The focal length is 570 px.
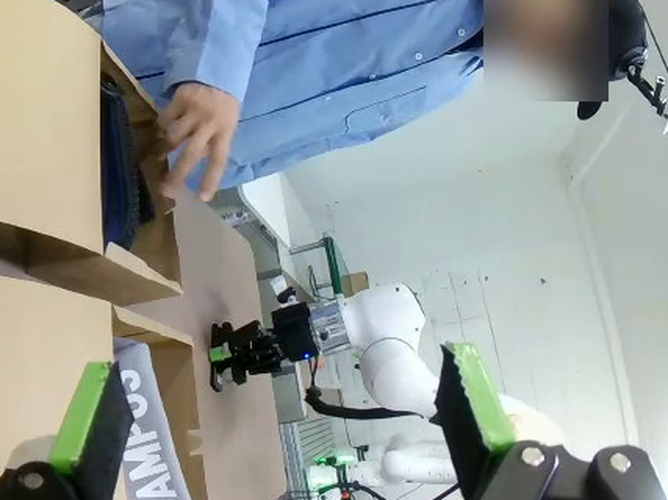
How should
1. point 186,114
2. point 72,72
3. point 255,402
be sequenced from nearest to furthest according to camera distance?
point 72,72 < point 186,114 < point 255,402

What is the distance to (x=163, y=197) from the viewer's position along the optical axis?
0.653m

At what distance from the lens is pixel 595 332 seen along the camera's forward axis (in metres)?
3.756

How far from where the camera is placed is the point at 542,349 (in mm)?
3769

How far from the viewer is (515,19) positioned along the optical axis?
0.718 m

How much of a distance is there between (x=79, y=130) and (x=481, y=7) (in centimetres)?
59.3

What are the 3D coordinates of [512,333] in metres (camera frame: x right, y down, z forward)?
(1.253, 0.593, 3.832)

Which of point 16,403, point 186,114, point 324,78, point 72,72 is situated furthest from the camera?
point 324,78

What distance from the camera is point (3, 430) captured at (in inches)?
12.44

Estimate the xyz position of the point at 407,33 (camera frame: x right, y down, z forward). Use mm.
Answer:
(108, -302, 754)

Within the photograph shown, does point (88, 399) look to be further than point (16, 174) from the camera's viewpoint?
No

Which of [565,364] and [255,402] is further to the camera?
[565,364]

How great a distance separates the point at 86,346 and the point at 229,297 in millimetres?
655

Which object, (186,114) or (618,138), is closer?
(186,114)

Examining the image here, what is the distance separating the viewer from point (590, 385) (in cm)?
362.1

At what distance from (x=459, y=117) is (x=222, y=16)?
10.966 feet

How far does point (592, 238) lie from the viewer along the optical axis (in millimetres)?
4044

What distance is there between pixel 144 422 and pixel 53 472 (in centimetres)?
42.4

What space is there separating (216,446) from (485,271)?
3.427 m

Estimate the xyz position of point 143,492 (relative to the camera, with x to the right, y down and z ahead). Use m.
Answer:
(-0.167, 0.224, 0.463)

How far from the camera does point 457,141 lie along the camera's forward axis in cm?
393.2

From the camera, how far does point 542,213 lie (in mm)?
4126

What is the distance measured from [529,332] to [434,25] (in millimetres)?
3426
